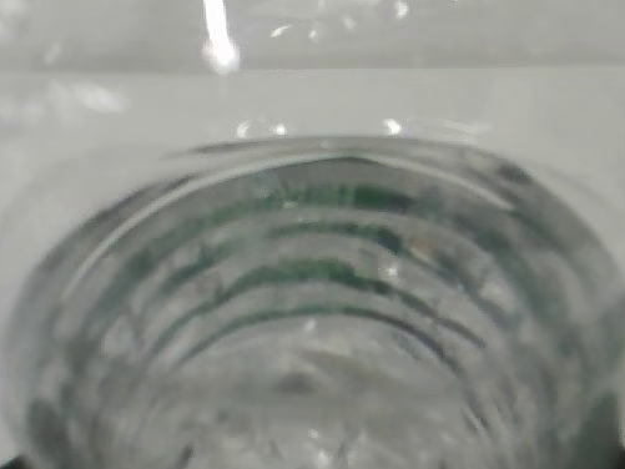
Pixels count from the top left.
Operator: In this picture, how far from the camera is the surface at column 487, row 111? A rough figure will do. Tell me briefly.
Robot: Maybe 26 centimeters.
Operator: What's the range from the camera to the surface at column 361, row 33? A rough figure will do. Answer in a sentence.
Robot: It's roughly 34 centimeters from the lens.
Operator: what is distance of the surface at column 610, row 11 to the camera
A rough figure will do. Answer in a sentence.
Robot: It's 33 centimeters away.
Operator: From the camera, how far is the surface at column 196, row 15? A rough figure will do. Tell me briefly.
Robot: 33 centimeters from the camera.
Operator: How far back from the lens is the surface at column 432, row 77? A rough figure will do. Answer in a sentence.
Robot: I'd estimate 30 centimeters.
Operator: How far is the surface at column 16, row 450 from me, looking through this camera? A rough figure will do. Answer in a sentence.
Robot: I'd estimate 14 centimeters.
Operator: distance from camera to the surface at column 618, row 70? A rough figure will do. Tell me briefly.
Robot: Somewhere near 29 centimeters.
